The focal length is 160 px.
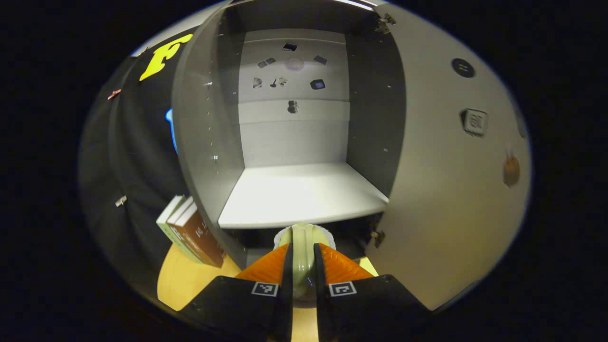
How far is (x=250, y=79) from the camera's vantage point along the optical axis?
1.255ft

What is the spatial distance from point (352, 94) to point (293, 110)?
0.690ft

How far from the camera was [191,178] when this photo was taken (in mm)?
180

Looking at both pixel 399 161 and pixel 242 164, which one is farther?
pixel 242 164

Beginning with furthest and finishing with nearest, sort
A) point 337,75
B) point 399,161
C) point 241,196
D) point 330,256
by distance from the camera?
point 337,75
point 241,196
point 399,161
point 330,256

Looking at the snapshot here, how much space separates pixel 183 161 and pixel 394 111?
0.40 metres

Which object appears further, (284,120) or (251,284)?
(284,120)

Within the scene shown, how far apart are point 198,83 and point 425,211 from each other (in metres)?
0.44

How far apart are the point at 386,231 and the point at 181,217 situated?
0.55m

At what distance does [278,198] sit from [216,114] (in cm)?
25.0

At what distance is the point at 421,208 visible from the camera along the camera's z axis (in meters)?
0.20

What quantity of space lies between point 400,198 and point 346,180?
0.18m

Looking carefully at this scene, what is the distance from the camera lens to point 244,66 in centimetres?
35.5

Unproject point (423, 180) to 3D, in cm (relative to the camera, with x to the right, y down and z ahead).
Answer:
(20.3, 1.4, 19.4)

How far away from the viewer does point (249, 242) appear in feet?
1.32

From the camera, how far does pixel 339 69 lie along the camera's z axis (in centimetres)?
40.4

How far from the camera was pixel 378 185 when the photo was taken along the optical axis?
35.0 cm

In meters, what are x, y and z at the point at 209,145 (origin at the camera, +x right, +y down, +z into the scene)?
(-0.168, -0.057, 0.235)

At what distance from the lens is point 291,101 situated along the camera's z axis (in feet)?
1.44

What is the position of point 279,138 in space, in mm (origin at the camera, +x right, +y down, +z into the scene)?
(-75, -130, 493)

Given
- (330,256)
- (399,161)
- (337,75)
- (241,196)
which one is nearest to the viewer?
(330,256)

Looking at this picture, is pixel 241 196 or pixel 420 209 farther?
pixel 241 196

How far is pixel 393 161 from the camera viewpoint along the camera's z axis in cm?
28.6
